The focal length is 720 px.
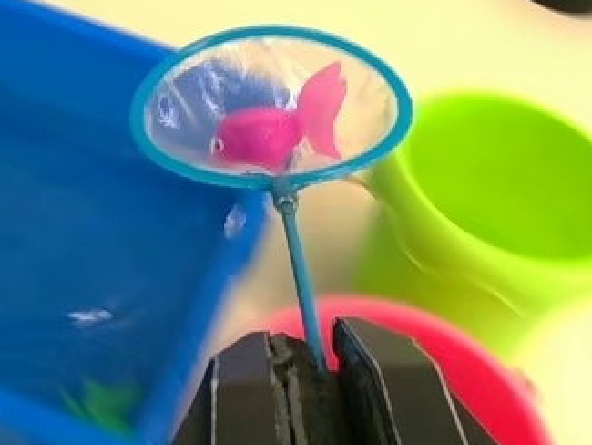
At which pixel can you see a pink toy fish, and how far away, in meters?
(279, 132), 0.191 meters

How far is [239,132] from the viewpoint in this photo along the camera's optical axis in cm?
19.2

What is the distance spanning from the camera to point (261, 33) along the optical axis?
0.21 metres

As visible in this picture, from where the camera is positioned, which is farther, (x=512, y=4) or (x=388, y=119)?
(x=512, y=4)

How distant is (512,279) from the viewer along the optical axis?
265mm

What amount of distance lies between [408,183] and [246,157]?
0.10m

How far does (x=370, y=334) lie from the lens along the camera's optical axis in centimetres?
8.2

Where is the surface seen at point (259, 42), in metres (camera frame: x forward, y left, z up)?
(0.206, 0.010, 0.050)

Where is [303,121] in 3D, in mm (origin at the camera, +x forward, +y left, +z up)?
(192, -2, 26)

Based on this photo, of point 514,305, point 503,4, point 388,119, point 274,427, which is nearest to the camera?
point 274,427

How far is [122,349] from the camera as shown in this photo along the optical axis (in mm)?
277

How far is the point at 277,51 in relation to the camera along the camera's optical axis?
0.672 ft

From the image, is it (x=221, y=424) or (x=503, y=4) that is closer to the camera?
(x=221, y=424)

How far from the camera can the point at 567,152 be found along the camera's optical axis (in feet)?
1.06

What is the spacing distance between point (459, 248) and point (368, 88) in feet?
0.29

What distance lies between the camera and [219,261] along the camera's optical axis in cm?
25.7

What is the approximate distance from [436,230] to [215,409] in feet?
0.67

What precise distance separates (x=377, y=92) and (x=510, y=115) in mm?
144
